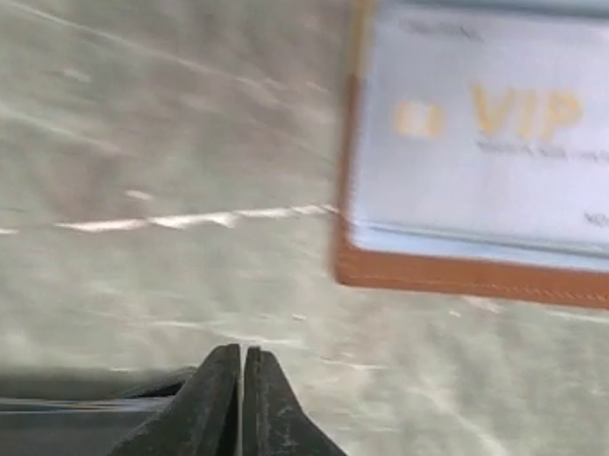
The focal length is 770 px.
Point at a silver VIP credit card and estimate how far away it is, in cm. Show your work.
Pixel: (558, 127)
Edges: (542, 249), (567, 18)
Size in the image = √((567 − 542)² + (249 − 18)²) = 232 px
Physical size ≈ 6.1 cm
Distance from the camera = focal length × physical size ÷ size in the image = 770 × 6.1 ÷ 232 = 20.2 cm
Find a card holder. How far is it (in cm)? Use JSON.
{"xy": [563, 79], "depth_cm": 18.7}
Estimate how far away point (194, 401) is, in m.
0.111
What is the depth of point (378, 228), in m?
0.214
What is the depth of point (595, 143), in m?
0.194
